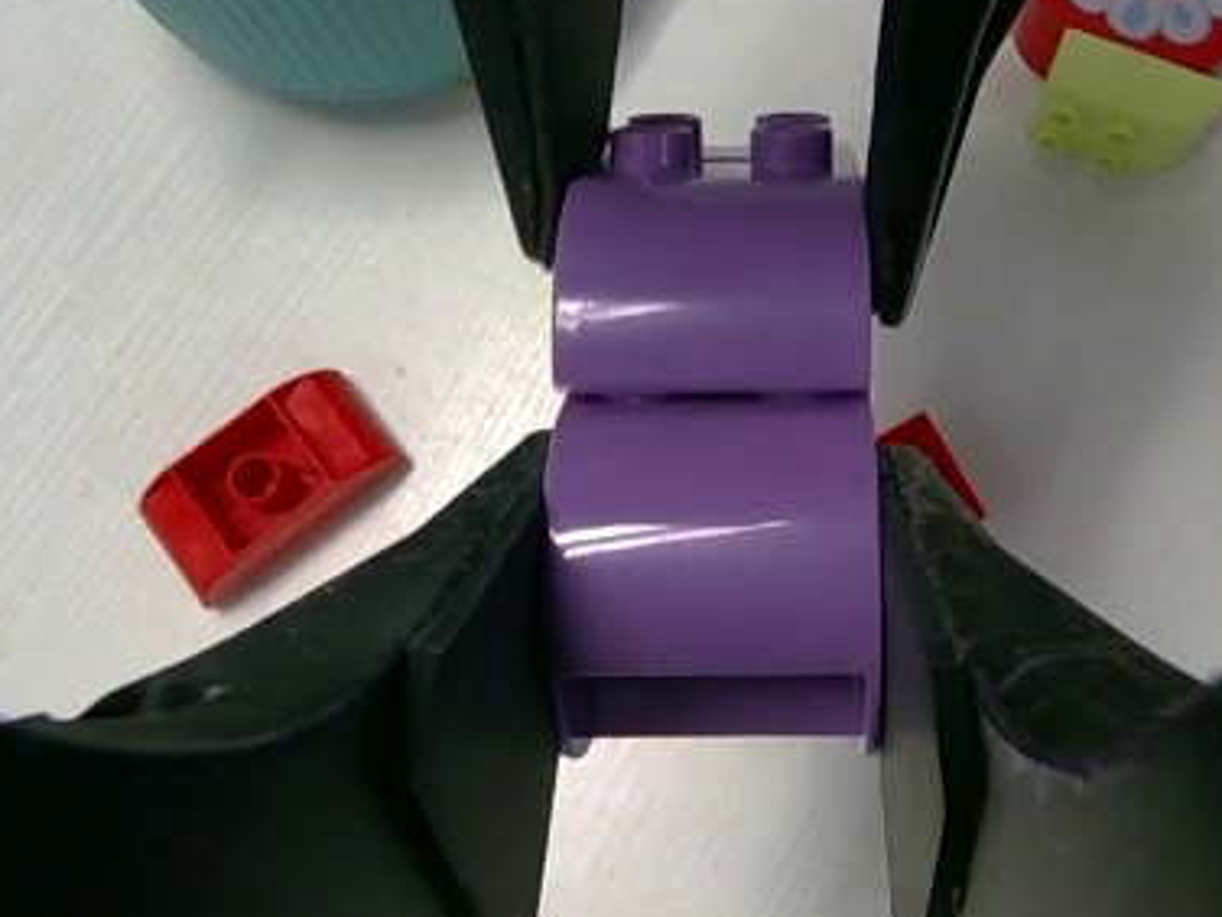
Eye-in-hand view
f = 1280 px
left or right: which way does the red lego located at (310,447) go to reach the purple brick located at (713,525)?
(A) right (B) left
A
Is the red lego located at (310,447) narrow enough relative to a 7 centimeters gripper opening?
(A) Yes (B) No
A
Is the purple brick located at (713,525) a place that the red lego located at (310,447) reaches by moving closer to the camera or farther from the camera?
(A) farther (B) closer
B
